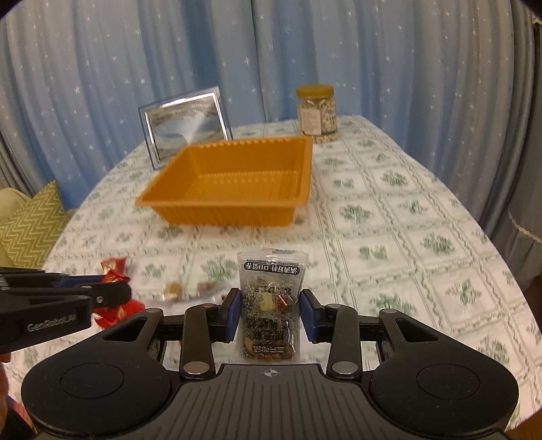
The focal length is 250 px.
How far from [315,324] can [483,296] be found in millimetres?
273

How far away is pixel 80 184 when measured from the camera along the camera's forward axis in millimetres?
971

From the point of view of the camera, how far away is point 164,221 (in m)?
0.424

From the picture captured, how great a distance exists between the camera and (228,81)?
2.280 feet

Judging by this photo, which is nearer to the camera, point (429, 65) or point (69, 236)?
point (69, 236)

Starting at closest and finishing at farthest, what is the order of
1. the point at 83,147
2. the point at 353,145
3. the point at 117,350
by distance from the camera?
the point at 117,350 → the point at 353,145 → the point at 83,147

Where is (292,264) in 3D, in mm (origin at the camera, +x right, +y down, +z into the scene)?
(12, 17, 139)

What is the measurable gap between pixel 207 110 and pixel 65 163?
0.873m

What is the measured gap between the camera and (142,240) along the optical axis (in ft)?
1.287

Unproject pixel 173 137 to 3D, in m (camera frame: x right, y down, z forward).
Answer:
(-0.241, -0.242, 0.569)

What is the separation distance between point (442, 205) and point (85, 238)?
0.678 meters

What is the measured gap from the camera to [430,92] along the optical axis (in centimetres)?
67.4

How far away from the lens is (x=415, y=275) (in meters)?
0.269

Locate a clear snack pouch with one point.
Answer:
[271, 305]

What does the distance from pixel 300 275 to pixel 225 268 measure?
0.202m

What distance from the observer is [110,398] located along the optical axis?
39 millimetres

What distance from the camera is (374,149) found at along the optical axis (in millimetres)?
523

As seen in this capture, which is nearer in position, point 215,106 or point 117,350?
point 117,350
